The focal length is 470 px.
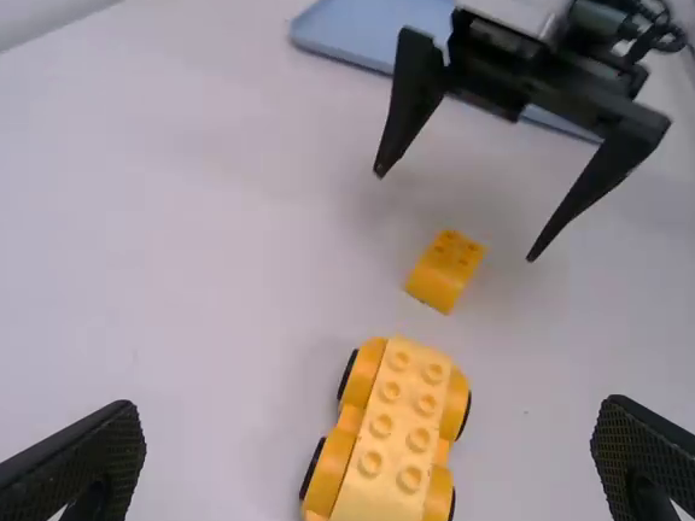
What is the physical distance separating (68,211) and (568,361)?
1.057 ft

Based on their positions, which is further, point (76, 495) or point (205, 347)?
point (205, 347)

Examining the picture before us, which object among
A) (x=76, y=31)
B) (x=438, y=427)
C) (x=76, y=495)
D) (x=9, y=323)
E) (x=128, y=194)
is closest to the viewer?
(x=76, y=495)

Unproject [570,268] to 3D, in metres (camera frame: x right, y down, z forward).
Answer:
(0.161, 0.006, 0.332)

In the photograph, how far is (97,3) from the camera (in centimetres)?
50.4

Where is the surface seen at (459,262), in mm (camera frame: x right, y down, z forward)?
(68, 1, 285)

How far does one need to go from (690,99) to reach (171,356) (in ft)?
2.211

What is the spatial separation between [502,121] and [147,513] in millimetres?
430

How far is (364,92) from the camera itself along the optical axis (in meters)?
0.456

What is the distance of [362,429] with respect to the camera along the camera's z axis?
0.629ft

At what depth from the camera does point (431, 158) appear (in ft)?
1.302

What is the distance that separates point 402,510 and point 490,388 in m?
0.104

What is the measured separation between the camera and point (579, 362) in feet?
0.909

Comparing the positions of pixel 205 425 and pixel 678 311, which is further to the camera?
pixel 678 311

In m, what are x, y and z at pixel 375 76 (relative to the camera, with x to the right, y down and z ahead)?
(0.029, -0.190, 0.481)

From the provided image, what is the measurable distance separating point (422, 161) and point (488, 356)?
0.187 meters

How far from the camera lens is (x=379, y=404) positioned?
20.2cm

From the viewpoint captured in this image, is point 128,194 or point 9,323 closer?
point 9,323

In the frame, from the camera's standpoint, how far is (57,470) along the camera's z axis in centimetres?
7.2

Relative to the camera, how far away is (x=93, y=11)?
0.504 metres

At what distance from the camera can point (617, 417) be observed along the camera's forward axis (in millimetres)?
85

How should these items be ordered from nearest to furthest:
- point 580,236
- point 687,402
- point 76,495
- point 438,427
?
1. point 76,495
2. point 438,427
3. point 687,402
4. point 580,236

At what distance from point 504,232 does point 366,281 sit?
123 millimetres
